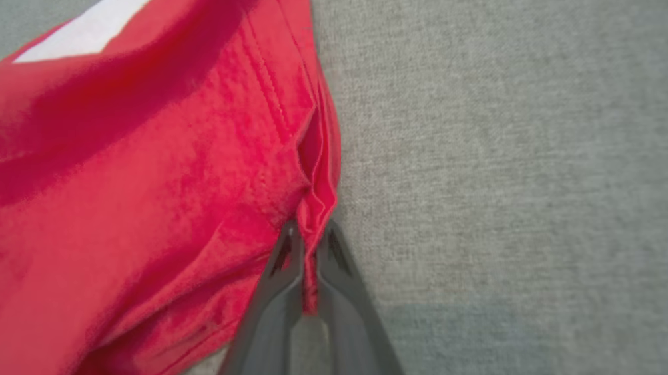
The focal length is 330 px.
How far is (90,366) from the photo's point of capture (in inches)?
3.68

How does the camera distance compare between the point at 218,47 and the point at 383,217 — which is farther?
the point at 218,47

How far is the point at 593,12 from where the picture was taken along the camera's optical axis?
0.371 feet

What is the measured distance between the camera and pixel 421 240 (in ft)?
0.313

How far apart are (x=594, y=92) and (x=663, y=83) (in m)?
0.019

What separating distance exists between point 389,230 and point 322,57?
0.068 metres

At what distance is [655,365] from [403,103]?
0.093 meters

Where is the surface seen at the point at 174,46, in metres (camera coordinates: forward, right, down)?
(0.121, -0.060, -0.054)

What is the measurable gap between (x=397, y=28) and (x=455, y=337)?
0.102 metres

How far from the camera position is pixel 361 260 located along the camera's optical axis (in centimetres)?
9.5

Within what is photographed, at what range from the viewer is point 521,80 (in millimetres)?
108

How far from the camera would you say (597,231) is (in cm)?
9.0

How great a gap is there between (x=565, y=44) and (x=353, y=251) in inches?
3.67

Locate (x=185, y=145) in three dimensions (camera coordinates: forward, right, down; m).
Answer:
(0.115, -0.054, -0.015)

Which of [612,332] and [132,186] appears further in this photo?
[132,186]

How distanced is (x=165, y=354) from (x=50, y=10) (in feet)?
0.680

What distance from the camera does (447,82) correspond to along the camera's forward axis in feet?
0.364

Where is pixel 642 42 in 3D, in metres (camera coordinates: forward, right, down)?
(0.107, 0.094, -0.044)

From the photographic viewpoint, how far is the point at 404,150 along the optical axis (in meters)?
0.105

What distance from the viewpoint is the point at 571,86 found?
105 millimetres

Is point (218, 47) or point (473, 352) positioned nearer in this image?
point (473, 352)
